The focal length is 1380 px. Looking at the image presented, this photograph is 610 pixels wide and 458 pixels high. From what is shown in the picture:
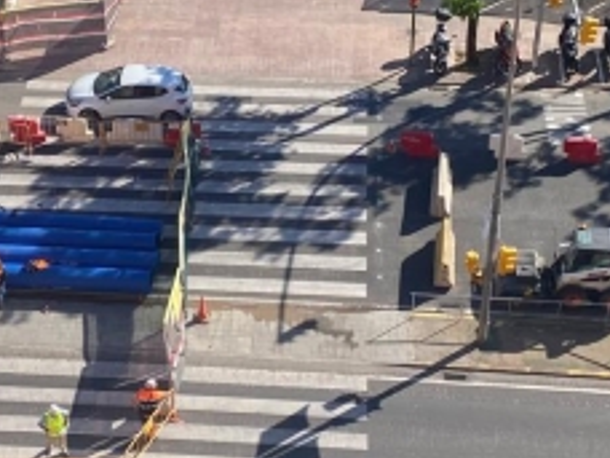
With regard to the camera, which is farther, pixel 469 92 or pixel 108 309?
pixel 469 92

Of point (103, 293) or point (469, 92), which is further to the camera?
point (469, 92)

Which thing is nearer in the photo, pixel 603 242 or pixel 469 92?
pixel 603 242

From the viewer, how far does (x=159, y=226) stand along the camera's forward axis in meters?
40.0

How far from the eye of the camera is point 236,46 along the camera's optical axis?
48.2 meters

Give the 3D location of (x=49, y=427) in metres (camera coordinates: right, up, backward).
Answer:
(-6.14, -4.74, -33.27)

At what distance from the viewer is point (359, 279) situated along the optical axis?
3946 cm

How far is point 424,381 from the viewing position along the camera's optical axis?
36710 millimetres

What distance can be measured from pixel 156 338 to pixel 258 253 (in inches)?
175

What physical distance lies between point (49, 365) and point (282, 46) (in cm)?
1646

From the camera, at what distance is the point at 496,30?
161 ft

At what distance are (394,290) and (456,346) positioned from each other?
8.52 ft

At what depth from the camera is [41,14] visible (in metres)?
47.4

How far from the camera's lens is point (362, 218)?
41.4m

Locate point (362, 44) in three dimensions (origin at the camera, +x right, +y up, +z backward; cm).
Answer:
(201, 650, -4848)

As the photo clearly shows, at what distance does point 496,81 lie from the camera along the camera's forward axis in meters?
46.8

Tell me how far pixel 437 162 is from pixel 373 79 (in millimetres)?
4976

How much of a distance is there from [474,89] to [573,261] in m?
10.1

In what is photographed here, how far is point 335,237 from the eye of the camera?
40.7 metres

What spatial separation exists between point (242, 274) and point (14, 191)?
26.0 feet

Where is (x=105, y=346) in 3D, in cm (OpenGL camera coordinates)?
(-536, -314, -3710)
